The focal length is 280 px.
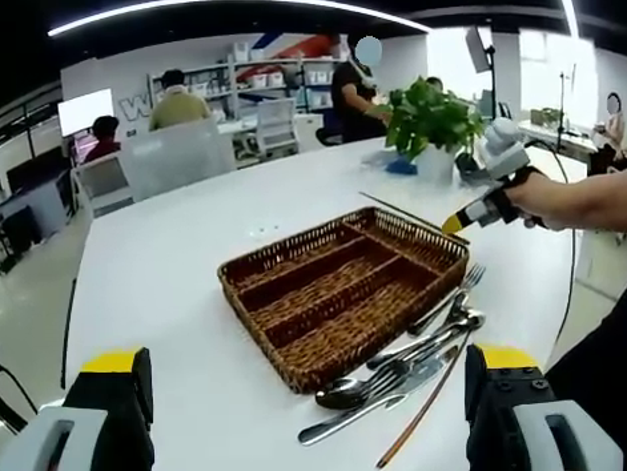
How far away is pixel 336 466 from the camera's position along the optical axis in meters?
0.21

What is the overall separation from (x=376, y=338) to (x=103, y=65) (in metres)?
4.92

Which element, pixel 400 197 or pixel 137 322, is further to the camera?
pixel 400 197

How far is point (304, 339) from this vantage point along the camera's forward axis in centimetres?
35.5

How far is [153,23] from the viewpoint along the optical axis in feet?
9.20

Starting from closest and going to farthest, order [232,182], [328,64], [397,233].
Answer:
[397,233]
[232,182]
[328,64]

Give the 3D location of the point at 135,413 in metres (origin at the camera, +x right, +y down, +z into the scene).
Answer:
(-0.055, 0.057, 0.062)

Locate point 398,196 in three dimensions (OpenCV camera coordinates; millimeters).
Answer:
(242, -110, 767)

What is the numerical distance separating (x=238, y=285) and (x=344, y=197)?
43.9 cm

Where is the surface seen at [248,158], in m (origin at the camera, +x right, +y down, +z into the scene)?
(-0.686, -0.812, 2.849)

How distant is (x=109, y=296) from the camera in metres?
0.43

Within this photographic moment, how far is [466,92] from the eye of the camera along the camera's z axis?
3975 mm

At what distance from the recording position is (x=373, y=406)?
0.870 ft

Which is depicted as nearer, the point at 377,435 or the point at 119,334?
the point at 377,435

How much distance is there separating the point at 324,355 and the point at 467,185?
761 millimetres

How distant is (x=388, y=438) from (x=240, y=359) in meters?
0.21

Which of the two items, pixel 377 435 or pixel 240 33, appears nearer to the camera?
pixel 377 435

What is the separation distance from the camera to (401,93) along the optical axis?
0.79 metres

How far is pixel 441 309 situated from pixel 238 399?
0.31m

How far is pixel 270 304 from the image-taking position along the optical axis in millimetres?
418

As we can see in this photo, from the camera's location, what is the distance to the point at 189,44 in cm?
338.4

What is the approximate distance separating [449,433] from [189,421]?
28.7cm

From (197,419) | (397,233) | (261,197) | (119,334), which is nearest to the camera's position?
(197,419)
